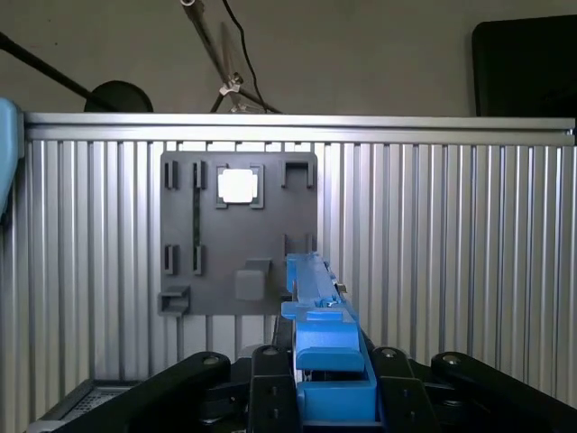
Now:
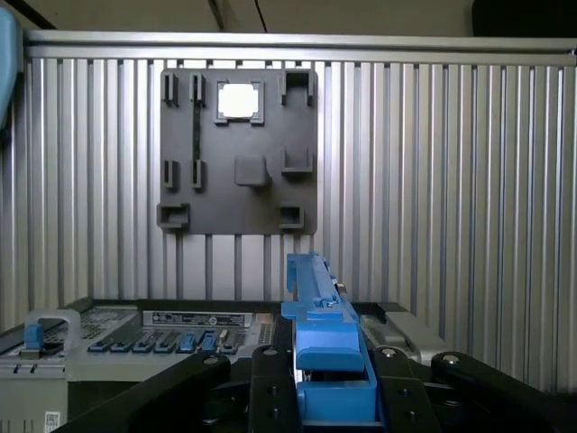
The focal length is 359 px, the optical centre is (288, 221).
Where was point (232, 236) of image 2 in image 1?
[232, 317]
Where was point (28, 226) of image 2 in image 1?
[29, 308]
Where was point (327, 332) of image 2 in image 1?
moved
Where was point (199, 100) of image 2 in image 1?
[199, 187]
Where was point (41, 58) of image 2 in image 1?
[42, 140]
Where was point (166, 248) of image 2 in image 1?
[167, 329]
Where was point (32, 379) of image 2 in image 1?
out of view
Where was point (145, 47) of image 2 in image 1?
[144, 128]
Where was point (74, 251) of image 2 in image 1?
[75, 332]
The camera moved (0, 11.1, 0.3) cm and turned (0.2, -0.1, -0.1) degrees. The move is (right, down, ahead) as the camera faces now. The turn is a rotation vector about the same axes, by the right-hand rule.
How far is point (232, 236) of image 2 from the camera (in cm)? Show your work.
In image 1: (232, 317)
Lens distortion: small
Without the rotation = (232, 317) rotated by (-0.2, 0.1, 0.1) degrees = (232, 318)
Parallax in y = 318 - 236 = 82 px
Pixels from centre = 318 - 221 = 97 px
Depth = (focal length · move down - pixels from centre · move ahead) / parallax = (359 · 11.1 - 97 · 0.3) / 82 = (3984.9 - 29.1) / 82 = 3955.8 / 82 = 48.2 cm
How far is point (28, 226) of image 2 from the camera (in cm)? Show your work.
In image 1: (29, 308)
Lens distortion: small
Without the rotation = (29, 308) rotated by (-0.2, 0.1, 0.1) degrees = (30, 309)
Parallax in y = 309 - 226 = 83 px
Pixels from centre = 309 - 221 = 88 px
Depth = (focal length · move down - pixels from centre · move ahead) / parallax = (359 · 11.1 - 88 · 0.3) / 83 = (3984.9 - 26.4) / 83 = 3958.5 / 83 = 47.7 cm
